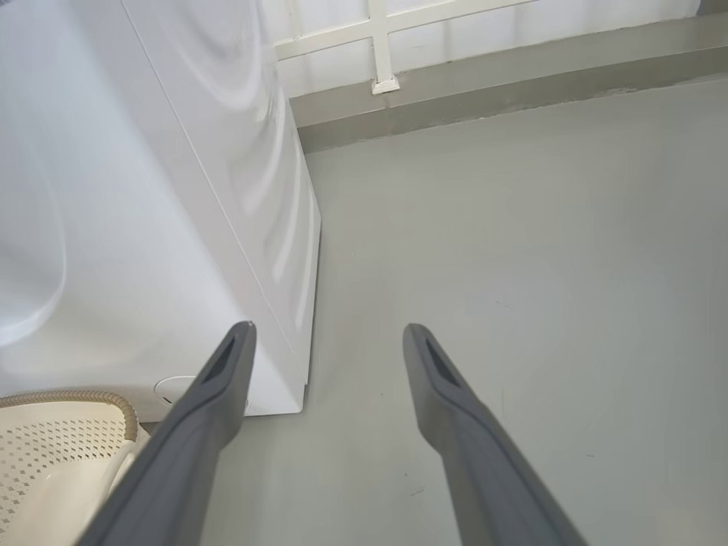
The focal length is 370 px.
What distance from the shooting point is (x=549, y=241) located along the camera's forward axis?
0.58 meters

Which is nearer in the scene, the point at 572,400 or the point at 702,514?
the point at 702,514

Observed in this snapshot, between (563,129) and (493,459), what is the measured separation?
896mm

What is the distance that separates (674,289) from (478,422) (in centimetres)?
54.5

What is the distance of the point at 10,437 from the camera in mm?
392

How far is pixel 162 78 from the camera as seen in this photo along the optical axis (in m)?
0.22

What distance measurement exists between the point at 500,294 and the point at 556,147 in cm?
40.7

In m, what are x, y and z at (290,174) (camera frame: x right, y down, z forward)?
(-0.101, -0.137, 0.509)

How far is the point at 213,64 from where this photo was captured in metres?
0.29

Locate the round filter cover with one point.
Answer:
(174, 390)

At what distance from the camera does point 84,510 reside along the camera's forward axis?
1.303 ft

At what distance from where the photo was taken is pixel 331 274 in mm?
606

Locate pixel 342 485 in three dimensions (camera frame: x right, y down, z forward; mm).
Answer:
(-22, 221, 379)

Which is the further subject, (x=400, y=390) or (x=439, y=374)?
(x=400, y=390)

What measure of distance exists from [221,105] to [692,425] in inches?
20.55

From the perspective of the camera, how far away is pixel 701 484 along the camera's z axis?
0.34 m

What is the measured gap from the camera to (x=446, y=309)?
0.52 metres

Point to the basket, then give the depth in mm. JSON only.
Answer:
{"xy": [30, 462], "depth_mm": 416}

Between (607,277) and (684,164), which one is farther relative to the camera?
(684,164)
